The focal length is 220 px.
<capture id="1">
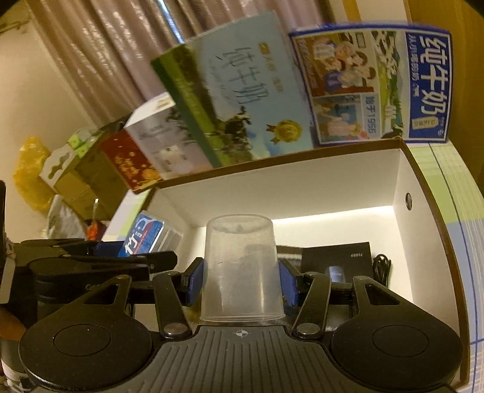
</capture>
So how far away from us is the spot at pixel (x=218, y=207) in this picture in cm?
33.4
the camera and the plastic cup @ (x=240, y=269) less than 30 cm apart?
Yes.
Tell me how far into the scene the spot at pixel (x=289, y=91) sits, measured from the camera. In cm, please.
30.0
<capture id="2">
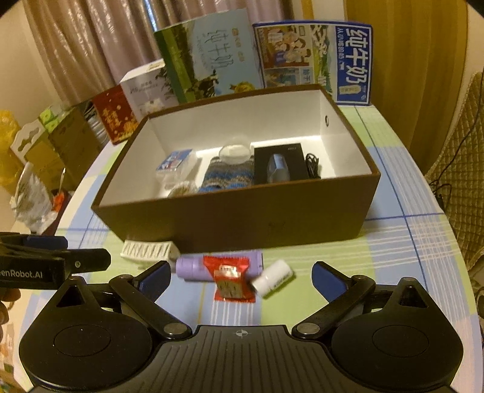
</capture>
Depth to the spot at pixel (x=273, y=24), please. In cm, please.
37.0
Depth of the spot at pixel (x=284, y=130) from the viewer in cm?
42.3
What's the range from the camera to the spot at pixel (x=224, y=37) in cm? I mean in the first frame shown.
24.2
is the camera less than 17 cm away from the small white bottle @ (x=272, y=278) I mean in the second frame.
No.
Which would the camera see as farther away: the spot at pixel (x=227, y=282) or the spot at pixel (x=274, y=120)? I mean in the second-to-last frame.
spot at pixel (x=274, y=120)
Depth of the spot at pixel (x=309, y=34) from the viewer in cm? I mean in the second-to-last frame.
24.9
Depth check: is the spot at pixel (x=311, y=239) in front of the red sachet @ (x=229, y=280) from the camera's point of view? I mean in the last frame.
No.
